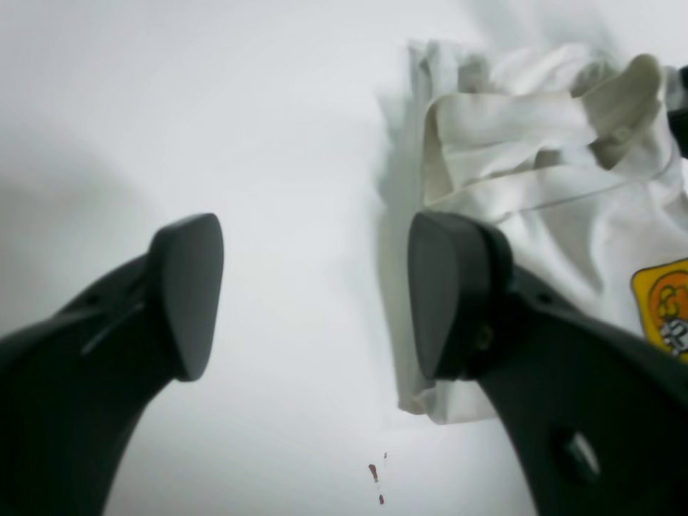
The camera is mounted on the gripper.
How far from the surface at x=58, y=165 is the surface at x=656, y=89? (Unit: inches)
14.2 inches
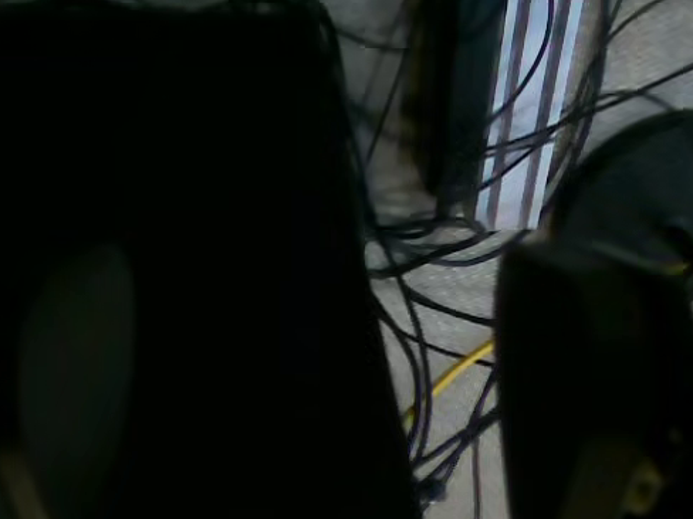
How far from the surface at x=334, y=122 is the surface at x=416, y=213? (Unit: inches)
10.0 inches
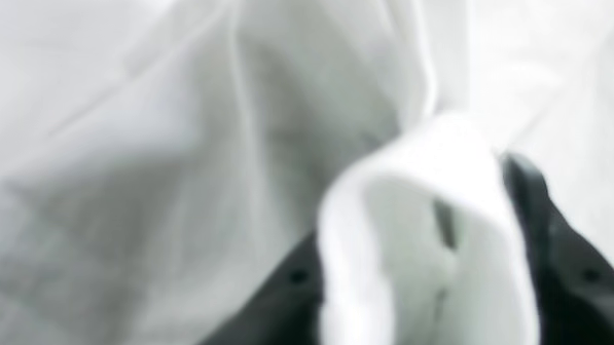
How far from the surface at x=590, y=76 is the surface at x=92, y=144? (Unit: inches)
7.2 inches
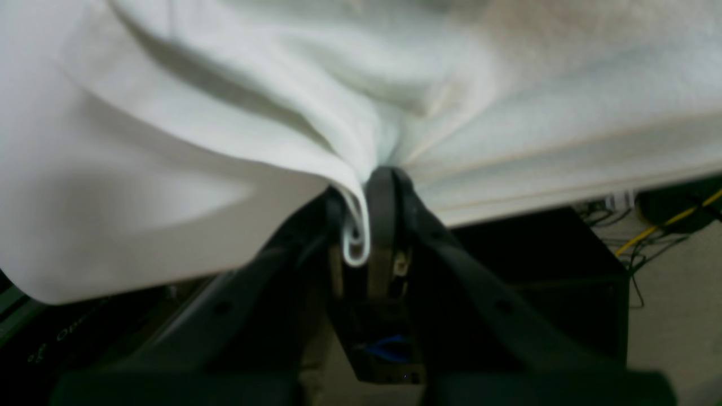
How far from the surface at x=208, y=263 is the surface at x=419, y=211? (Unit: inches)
5.1 inches
